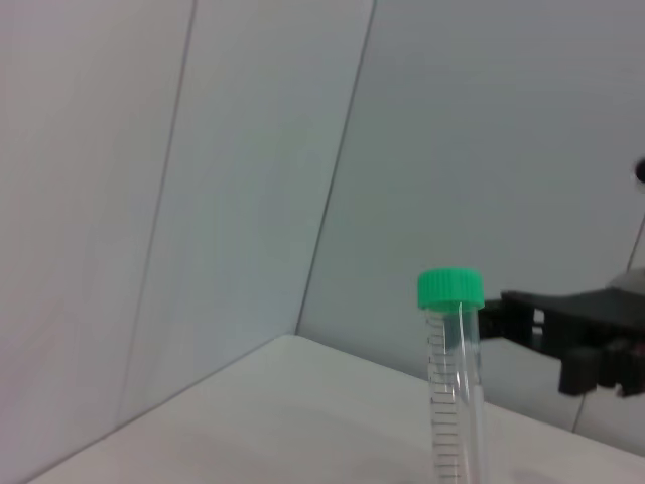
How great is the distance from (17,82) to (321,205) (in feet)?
1.810

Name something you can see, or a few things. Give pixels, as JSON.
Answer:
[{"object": "tube", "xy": [456, 394]}]

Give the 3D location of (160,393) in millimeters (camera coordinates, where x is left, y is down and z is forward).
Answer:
(149, 143, 592)

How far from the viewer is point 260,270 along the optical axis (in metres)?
0.731

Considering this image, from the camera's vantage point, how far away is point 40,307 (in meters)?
0.413

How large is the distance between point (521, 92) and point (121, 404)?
59.4cm

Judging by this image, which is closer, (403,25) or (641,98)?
(641,98)

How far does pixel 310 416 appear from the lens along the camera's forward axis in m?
0.639

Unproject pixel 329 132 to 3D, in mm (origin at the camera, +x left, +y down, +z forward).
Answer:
(-18, -149, 814)

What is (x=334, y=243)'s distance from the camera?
0.886 meters

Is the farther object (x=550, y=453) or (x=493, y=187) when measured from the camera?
(x=493, y=187)

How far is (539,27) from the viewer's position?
2.521 feet

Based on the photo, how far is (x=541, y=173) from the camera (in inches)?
30.59

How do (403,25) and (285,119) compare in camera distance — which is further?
(403,25)

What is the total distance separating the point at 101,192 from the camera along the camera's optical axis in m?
0.435

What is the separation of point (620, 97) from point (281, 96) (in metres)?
0.409

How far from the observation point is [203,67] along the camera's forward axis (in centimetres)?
50.6

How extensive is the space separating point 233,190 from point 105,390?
222 mm
